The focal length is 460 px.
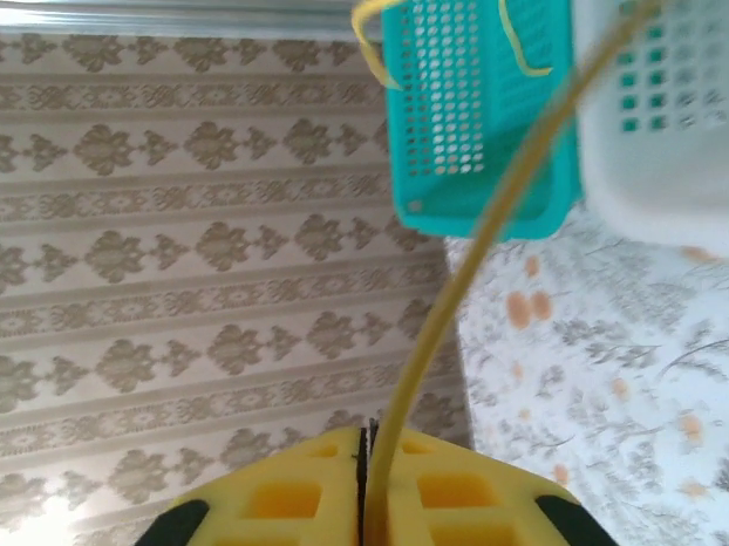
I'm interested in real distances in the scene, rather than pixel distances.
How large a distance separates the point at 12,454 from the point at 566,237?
2.176ft

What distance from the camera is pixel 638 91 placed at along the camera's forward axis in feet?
0.697

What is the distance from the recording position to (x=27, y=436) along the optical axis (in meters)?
0.549

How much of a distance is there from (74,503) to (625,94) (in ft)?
2.277

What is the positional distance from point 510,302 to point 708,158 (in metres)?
0.293

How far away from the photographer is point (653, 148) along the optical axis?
214mm

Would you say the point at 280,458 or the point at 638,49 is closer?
the point at 280,458

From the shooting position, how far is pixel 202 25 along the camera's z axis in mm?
623

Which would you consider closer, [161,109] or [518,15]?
[518,15]

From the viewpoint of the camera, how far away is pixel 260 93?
65.2 cm

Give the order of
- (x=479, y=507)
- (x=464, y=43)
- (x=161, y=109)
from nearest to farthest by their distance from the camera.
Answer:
(x=479, y=507) → (x=464, y=43) → (x=161, y=109)

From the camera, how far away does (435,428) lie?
0.684 meters

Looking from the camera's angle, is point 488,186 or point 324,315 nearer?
point 488,186

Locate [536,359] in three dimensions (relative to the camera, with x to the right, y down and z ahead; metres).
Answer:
(0.170, 0.085, 0.453)

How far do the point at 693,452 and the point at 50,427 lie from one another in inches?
25.92

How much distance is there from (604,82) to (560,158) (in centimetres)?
4.1

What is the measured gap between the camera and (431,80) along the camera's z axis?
0.456 metres

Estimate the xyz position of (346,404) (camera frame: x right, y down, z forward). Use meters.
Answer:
(-0.026, 0.188, 0.652)

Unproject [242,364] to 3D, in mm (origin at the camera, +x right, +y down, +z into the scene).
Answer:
(-166, 125, 620)

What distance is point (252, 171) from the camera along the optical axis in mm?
642

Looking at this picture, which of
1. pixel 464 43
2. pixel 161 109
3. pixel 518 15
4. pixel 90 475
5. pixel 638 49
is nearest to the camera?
pixel 638 49

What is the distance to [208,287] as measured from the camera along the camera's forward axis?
2.020ft

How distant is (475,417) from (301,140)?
453mm
